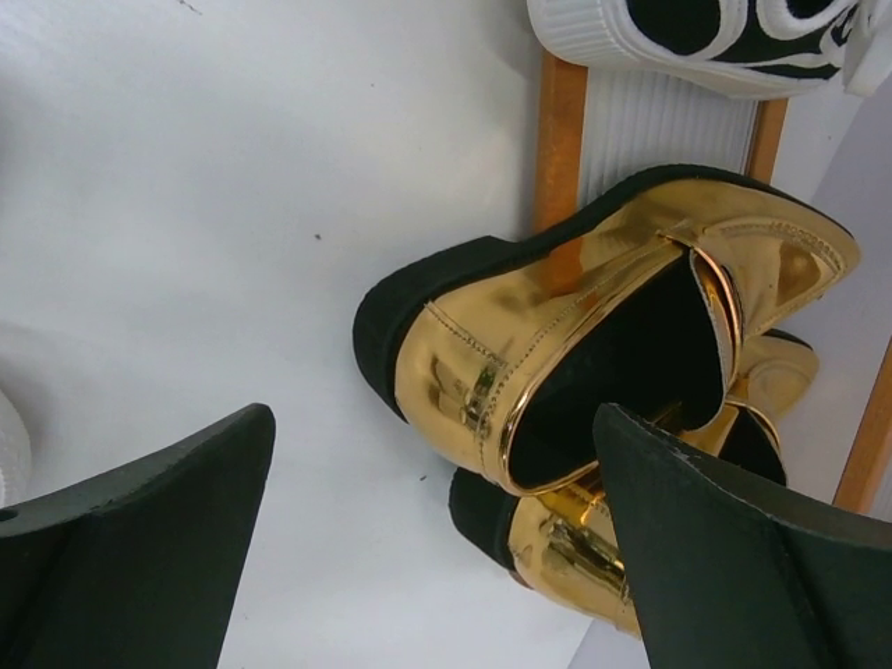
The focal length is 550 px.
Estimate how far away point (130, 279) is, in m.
0.18
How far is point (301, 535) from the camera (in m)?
0.26
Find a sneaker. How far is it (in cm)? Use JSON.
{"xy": [763, 49], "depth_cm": 19.8}
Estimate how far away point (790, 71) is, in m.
0.24
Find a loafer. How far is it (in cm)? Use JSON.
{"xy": [496, 358], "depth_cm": 19.0}
